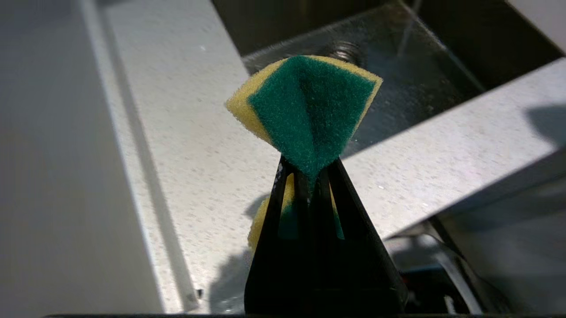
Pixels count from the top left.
is the spot at 153,220 further away than 10 centimeters from cam
Yep.
What depth would a depth sensor at the camera report for the spot at 178,266? Report lengths in cm. Digits only.
27.8
is the spot at 181,93 behind the spot at 477,179 depth-wise
Yep.
Please tell me the depth of the spot at 119,58 as seen from the camera. Report lengths in cm. Digits only.
39.2
